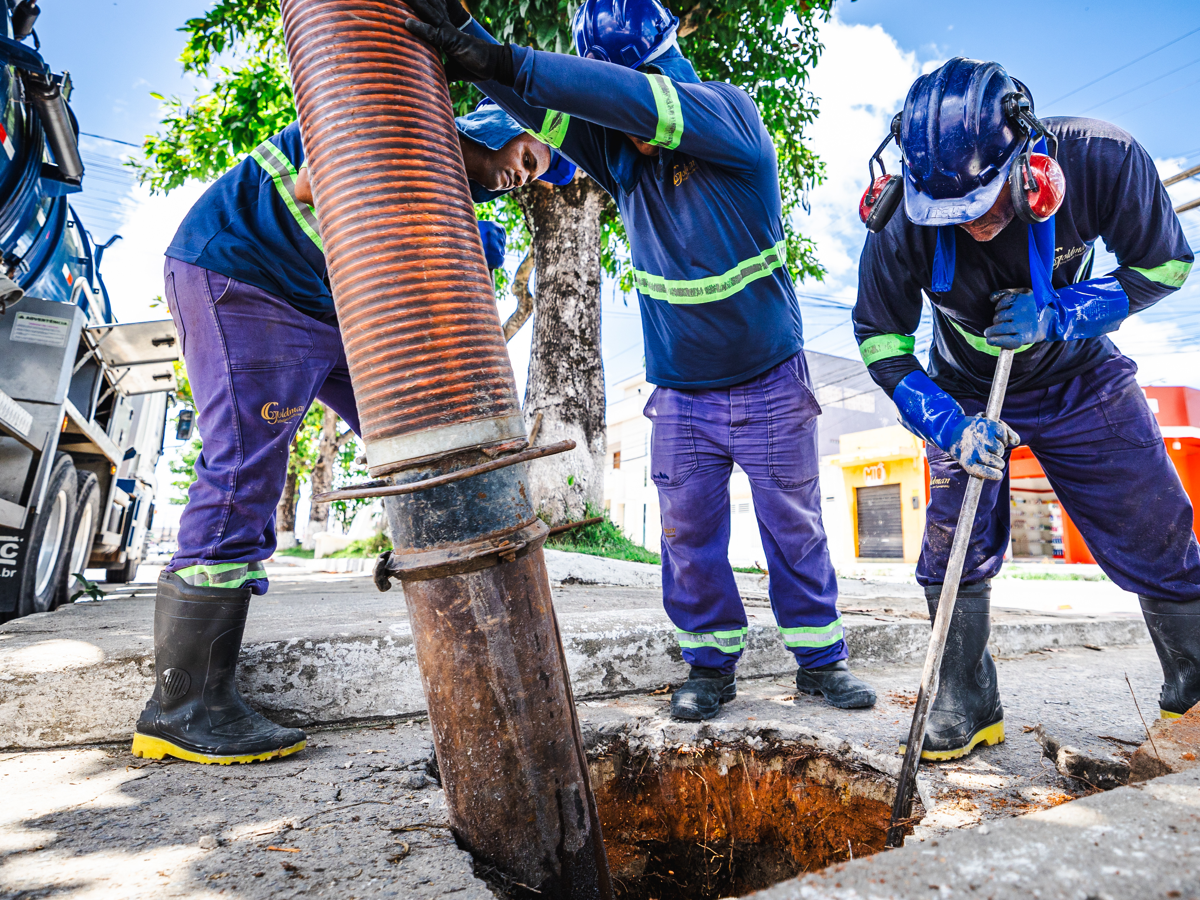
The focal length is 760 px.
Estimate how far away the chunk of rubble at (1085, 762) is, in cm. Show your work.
Opposite edges: (1036, 738), (1129, 778)
Physical span ≈ 25.9 cm
Apparent span = √((1129 - 1036)² + (778 - 738)²) = 101 px
Depth = focal length · physical span / apparent span = 760 · 25.9 / 101 = 194.9 cm
